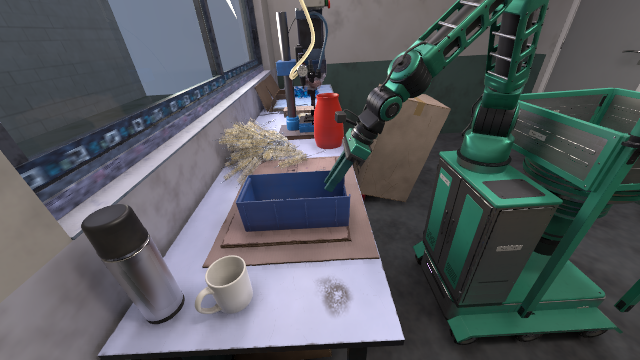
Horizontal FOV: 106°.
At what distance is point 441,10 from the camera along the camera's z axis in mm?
2594

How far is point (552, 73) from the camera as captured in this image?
8.212ft

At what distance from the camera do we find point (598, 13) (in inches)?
81.57

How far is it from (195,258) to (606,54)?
332.8 centimetres

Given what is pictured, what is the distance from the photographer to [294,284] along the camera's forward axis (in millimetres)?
569

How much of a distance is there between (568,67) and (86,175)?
361.2 cm

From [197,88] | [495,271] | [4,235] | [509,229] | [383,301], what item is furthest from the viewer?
[197,88]

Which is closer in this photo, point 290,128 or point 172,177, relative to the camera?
point 172,177

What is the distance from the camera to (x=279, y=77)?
289.8cm

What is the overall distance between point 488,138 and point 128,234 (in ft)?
3.491

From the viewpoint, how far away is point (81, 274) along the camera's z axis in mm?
452

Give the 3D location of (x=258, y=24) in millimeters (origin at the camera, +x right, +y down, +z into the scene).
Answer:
(-583, -1473, 2285)

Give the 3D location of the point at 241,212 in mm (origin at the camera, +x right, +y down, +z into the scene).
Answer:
(-216, 89, 662)

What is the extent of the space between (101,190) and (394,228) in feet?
5.393

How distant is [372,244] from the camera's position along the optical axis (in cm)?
65.5

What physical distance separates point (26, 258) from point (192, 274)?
29.5 cm

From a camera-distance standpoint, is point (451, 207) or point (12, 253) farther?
point (451, 207)

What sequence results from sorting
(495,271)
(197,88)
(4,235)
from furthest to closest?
1. (197,88)
2. (495,271)
3. (4,235)

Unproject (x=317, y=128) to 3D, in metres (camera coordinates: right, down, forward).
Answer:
(-0.012, -0.254, 1.187)

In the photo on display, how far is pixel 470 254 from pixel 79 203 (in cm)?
116.8

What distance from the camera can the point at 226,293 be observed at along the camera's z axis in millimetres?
475

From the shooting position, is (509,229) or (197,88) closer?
(509,229)

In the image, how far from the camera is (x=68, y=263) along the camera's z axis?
43.0 cm
